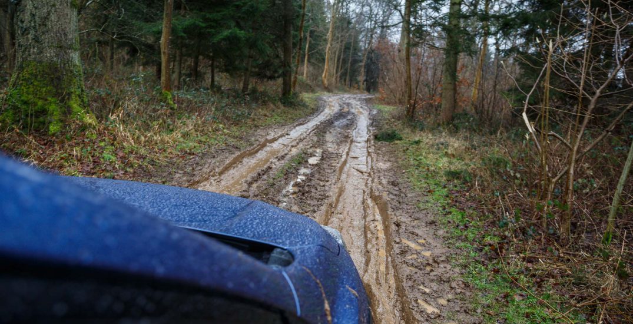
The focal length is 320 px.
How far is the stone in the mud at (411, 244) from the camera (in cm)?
457.4
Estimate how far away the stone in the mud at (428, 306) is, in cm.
331.0
